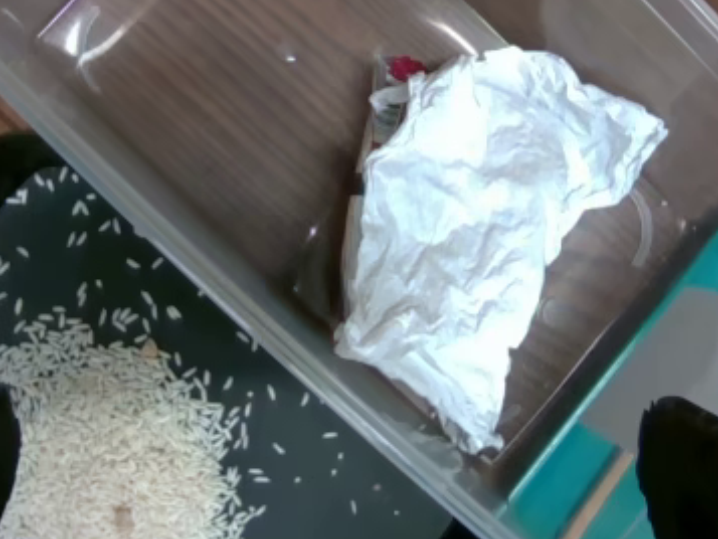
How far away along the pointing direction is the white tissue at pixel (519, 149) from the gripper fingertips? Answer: 185 mm along the approach axis.
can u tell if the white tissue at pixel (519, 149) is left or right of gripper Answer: Should be right.
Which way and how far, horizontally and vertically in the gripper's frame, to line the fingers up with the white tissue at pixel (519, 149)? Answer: The gripper should go 80 mm to the right and 33 mm down.
